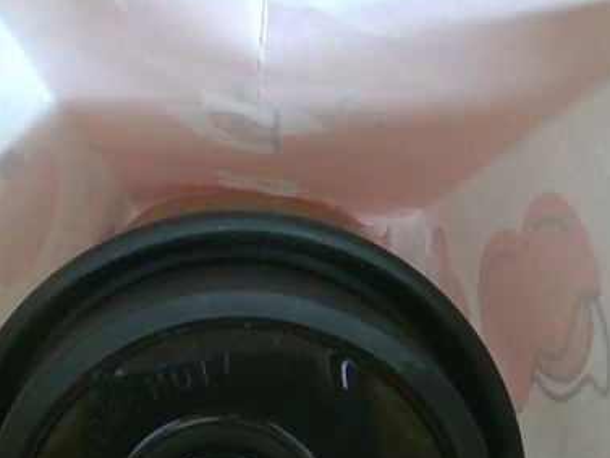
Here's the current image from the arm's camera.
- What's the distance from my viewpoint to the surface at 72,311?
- About 0.092 m.
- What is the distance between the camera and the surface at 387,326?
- About 0.087 m.
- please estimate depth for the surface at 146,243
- About 0.093 m.
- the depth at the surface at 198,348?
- About 0.081 m.
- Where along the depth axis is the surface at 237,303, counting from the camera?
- About 0.081 m.
